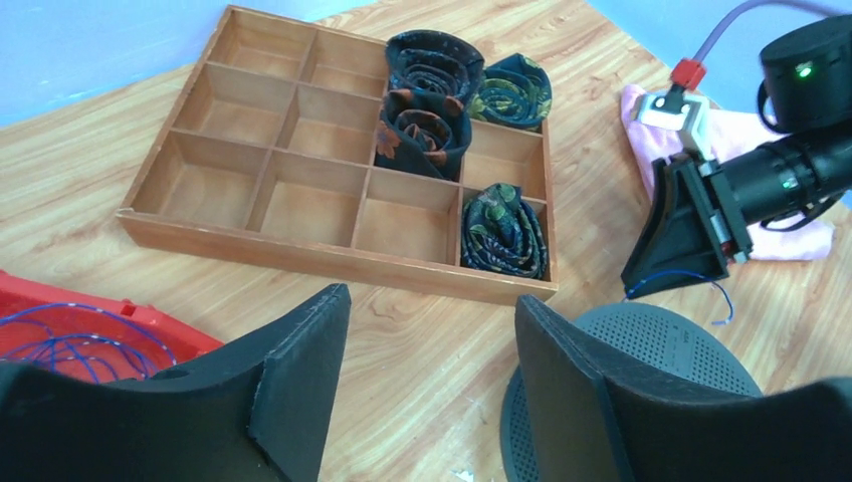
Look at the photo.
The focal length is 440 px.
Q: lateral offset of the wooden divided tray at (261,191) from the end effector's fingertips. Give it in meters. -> 0.145 meters left
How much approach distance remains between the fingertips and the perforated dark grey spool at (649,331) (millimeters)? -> 87 millimeters
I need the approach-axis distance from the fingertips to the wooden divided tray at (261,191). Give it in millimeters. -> 179 millimeters
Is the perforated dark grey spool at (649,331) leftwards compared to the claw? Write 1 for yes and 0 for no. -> 0
